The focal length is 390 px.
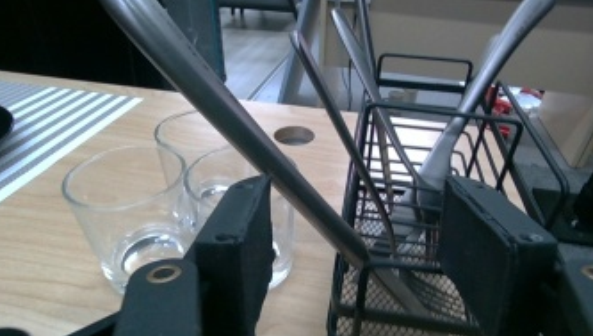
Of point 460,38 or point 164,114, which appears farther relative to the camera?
point 460,38

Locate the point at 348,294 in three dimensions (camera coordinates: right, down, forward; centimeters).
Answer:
(3.8, 9.1, 27.4)

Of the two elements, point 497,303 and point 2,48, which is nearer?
point 497,303

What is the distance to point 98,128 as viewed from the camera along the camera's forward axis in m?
0.484

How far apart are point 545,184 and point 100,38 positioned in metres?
1.793

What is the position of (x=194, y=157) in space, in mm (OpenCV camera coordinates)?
(-82, -8, 323)

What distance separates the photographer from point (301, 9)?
157.5 centimetres

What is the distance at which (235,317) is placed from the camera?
7.4cm

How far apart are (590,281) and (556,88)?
178.9 centimetres

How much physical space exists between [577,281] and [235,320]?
0.060m

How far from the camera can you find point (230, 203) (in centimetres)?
8.7

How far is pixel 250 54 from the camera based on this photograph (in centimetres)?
283.7

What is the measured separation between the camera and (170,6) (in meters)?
1.658

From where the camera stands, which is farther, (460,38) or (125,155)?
(460,38)

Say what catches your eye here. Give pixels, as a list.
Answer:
- long steel utensil handle [207, 93]

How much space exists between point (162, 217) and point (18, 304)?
0.408 feet

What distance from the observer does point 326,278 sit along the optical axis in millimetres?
288

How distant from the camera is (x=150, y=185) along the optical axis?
11.93 inches
